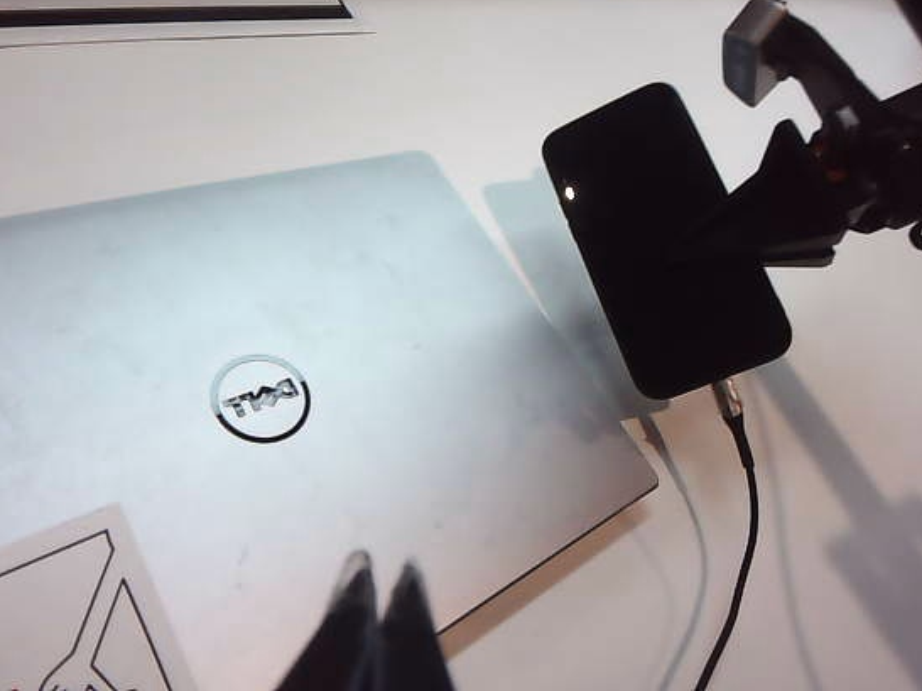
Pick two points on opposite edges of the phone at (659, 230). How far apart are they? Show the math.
True size ≈ 15.9 cm
Edges: (606, 106), (722, 377)
Apparent size = sqrt((722 - 606)^2 + (377 - 106)^2) = 295 px
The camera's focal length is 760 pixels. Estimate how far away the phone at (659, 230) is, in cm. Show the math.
Depth = focal length * true size / apparent size = 760 * 15.9 / 295 = 41.0 cm
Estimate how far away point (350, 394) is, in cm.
33.4
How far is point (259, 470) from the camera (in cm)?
29.8
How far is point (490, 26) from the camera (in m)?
0.615
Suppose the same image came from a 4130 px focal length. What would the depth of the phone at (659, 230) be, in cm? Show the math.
Depth = focal length * true size / apparent size = 4130 * 15.9 / 295 = 222.6 cm
